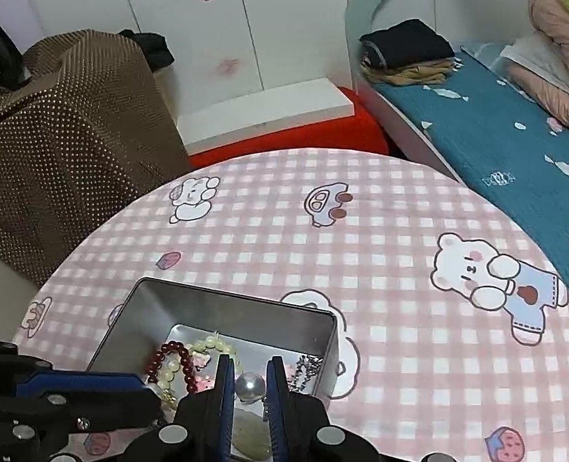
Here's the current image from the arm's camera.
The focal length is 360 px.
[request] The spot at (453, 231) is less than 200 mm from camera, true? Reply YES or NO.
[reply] NO
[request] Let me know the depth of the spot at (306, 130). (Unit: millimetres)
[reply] 1169 mm
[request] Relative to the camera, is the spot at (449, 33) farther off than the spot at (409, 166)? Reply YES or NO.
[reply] YES
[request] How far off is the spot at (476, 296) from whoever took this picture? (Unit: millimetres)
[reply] 258 mm
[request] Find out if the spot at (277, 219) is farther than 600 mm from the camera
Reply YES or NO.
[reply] NO
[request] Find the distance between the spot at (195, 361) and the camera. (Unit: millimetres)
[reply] 252 mm
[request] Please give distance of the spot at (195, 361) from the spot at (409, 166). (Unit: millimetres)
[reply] 301 mm
